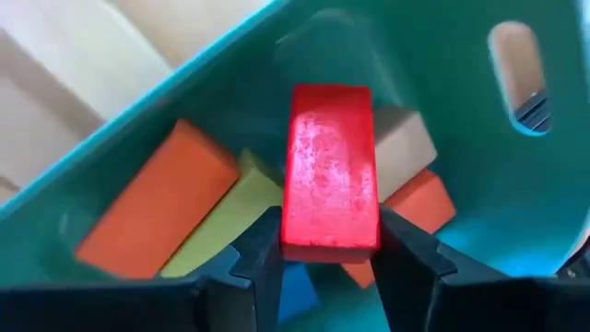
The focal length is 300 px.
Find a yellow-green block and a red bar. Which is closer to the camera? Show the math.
Yellow-green block: pixel (254, 194), depth ≈ 12.8 cm
Red bar: pixel (330, 207), depth ≈ 9.1 cm
Compare the depths: 9.1 < 12.8
Answer: red bar
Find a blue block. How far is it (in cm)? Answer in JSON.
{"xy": [300, 300], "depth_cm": 16.0}
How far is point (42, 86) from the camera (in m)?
0.12
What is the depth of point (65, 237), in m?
0.13
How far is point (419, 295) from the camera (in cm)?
6.6
